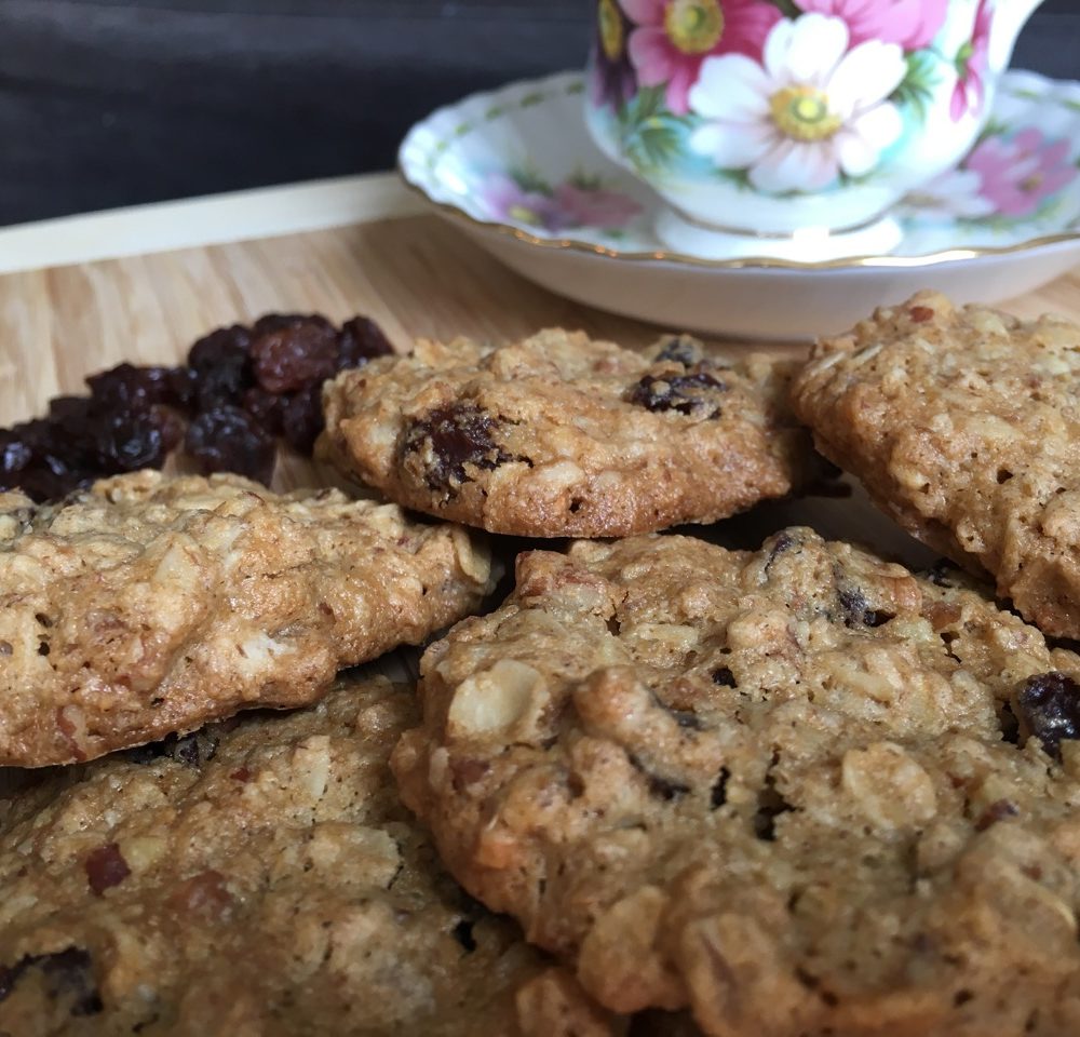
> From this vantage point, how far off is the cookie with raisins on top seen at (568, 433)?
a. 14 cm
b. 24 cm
b. 24 cm
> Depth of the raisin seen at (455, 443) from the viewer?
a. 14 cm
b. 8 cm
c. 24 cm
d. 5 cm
c. 24 cm
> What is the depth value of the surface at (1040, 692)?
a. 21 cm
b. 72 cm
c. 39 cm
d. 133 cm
a. 21 cm
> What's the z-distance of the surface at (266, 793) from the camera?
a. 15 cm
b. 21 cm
b. 21 cm
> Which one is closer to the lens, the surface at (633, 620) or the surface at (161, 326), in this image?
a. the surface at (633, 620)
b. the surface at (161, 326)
a. the surface at (633, 620)
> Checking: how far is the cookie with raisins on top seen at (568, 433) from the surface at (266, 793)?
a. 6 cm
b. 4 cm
a. 6 cm
